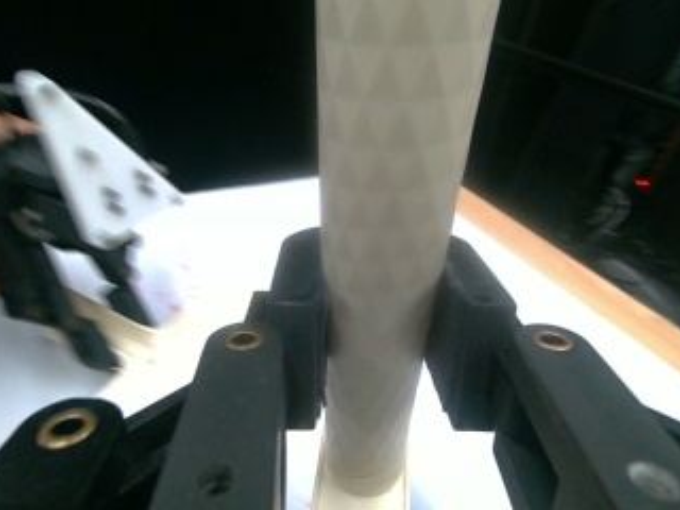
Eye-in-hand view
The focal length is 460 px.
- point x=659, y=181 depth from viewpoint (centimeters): 168.5
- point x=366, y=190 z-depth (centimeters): 7.3
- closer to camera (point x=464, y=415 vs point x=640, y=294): point x=464, y=415
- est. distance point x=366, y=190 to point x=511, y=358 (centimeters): 3.6
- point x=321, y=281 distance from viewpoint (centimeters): 8.8
